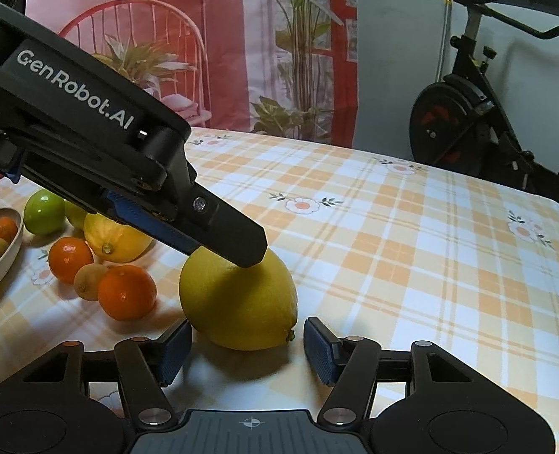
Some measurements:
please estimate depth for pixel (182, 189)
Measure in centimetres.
Looks like 9.9 cm.
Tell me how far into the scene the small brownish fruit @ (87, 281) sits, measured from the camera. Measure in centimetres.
The small brownish fruit @ (87, 281) sits about 17.4 cm away.
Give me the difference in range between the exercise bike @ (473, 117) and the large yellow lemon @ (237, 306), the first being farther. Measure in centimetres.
Depth difference is 81.3 cm.
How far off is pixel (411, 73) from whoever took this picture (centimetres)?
Estimated at 129.4 cm.
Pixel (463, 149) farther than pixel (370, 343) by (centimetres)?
My estimate is 95.3 cm.
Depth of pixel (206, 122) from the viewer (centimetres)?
Around 81.3 cm.
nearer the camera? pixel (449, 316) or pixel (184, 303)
Pixel (184, 303) is nearer.
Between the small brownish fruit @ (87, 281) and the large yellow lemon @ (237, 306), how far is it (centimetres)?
Somewhere around 12.0 cm.
